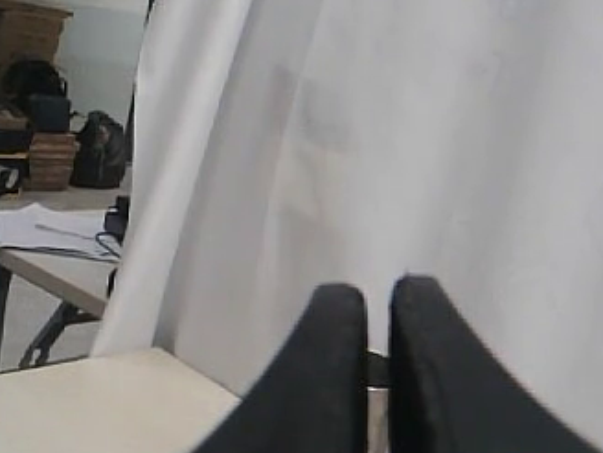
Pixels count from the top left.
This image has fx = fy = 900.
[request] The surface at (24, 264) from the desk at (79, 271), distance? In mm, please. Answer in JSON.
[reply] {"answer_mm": 80}
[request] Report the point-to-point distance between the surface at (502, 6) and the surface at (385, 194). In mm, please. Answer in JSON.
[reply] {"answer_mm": 207}
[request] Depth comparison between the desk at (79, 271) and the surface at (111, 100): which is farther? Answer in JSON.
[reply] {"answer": "surface at (111, 100)"}
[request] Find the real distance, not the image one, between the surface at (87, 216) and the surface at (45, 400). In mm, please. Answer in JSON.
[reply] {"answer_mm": 688}
